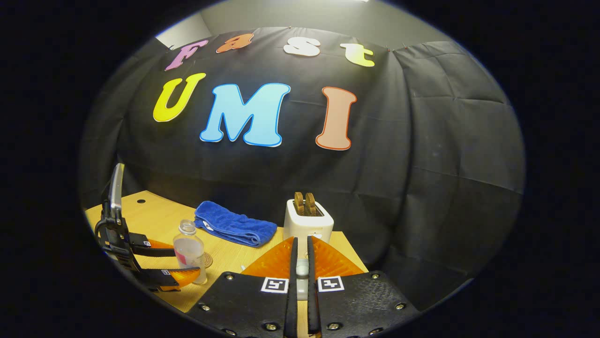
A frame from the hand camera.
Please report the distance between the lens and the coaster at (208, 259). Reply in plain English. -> The range from the camera to the coaster at (208, 259) is 29.5 centimetres.
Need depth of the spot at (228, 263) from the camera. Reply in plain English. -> The z-distance from the camera to the spot at (228, 263) is 31.6 centimetres.
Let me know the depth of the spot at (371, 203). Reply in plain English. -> Relative to the camera, the spot at (371, 203) sits at a depth of 58.8 centimetres.
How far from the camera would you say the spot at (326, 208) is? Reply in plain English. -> The spot at (326, 208) appears at a camera distance of 62.4 centimetres.
